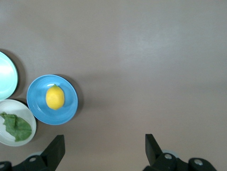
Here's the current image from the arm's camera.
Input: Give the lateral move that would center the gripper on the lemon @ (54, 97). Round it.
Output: Around 19 centimeters to the left.
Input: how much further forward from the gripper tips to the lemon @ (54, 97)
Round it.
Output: Estimated 32 centimeters.
